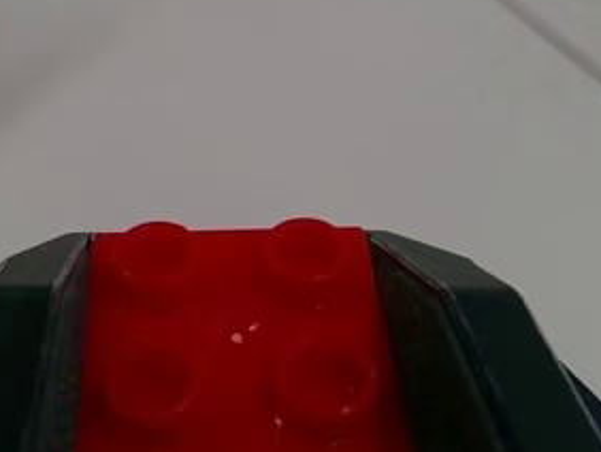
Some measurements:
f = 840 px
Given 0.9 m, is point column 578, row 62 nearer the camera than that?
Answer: yes
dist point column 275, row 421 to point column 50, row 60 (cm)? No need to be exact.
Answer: 25 cm
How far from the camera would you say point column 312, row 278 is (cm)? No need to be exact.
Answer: 9 cm
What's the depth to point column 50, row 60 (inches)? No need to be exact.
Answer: 12 in
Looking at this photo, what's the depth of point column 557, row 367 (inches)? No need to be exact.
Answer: 3 in
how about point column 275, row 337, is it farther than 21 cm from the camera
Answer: no
